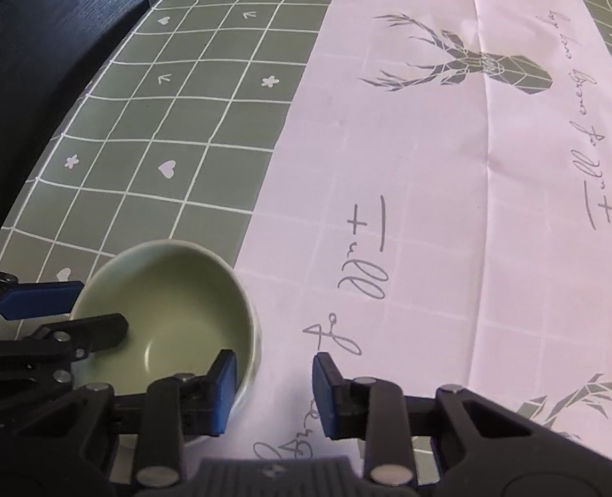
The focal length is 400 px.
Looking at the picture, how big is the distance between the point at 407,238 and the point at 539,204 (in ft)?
0.316

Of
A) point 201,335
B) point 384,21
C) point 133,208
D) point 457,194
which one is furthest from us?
point 384,21

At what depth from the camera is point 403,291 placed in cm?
21.6

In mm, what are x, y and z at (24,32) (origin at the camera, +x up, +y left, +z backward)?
(233, 287, -294)

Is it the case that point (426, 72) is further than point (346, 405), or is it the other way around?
point (426, 72)

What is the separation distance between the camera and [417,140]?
10.12 inches

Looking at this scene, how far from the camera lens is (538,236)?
0.220 metres

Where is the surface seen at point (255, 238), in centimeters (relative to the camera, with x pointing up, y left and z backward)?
(0.6, 3.1, -24.0)

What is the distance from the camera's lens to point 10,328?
23.2 centimetres

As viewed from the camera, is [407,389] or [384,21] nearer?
[407,389]

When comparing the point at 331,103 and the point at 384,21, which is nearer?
the point at 331,103

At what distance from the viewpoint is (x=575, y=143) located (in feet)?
0.803

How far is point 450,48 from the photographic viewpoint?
0.296 m

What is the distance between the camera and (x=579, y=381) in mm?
181

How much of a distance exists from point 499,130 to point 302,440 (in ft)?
0.785

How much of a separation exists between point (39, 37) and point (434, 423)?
0.466 m

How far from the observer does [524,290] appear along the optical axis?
0.207 meters

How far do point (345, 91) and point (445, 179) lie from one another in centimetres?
10.2

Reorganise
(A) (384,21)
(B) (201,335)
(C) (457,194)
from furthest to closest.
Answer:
(A) (384,21)
(C) (457,194)
(B) (201,335)

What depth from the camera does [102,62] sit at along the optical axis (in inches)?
14.92

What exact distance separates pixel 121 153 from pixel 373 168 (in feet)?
0.629

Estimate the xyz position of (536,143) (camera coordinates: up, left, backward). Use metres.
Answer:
(0.077, -0.167, -0.247)

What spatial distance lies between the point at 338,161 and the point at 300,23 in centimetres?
16.8
